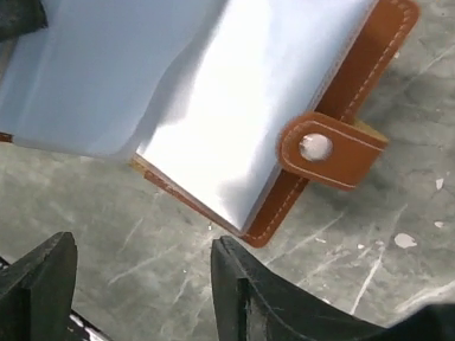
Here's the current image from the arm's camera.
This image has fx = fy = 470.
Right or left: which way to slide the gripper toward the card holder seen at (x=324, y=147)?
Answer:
Should be right.
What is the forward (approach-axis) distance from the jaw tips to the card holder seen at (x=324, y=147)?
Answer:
Approx. 0.024m.
